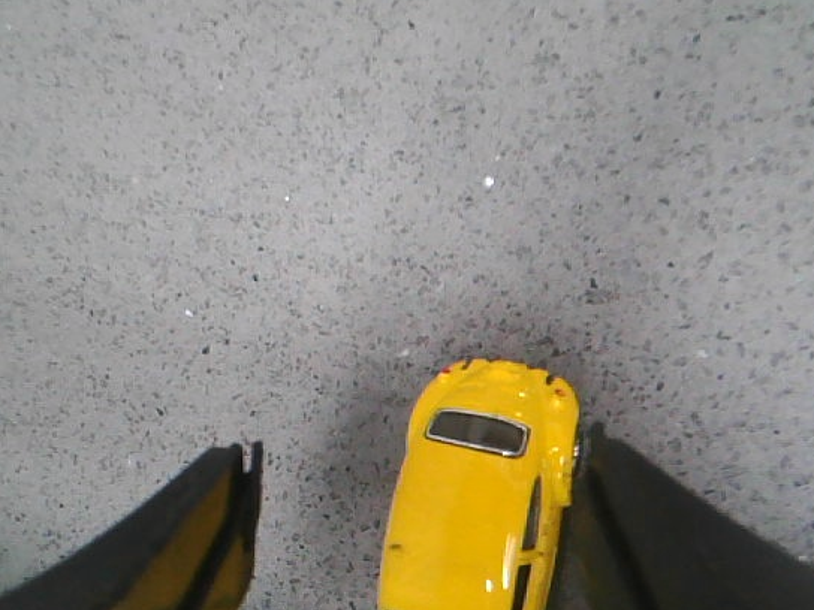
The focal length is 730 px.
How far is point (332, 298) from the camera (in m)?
0.25
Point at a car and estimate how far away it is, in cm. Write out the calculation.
Location: (484, 488)
Endpoints: (386, 528), (555, 552)
Apparent size = sqrt((555 - 386)^2 + (552 - 528)^2) = 171 px
Real size: about 4.5 cm
Distance from the camera = focal length * real size / apparent size = 730 * 4.5 / 171 = 19.2 cm
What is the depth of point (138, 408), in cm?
27.3
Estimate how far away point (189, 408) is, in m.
0.26
